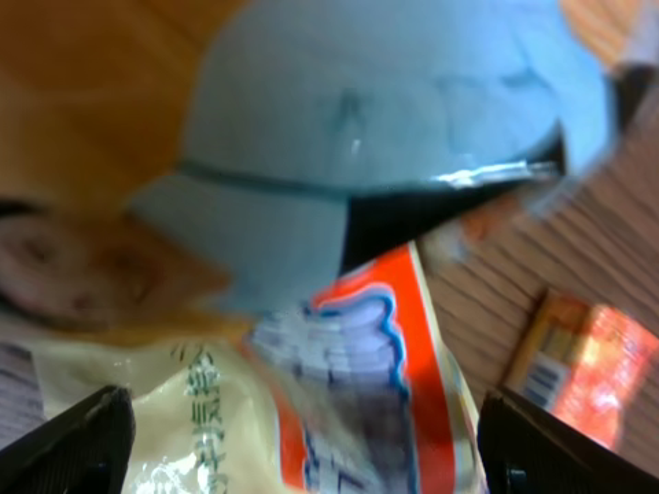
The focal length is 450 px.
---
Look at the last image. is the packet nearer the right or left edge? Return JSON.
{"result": "right"}

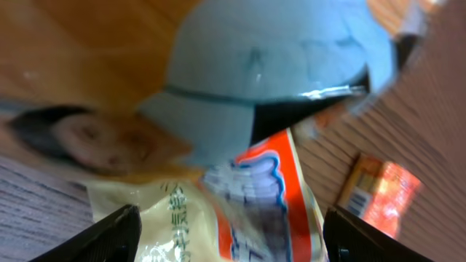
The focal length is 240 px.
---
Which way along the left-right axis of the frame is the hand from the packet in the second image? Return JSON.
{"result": "left"}

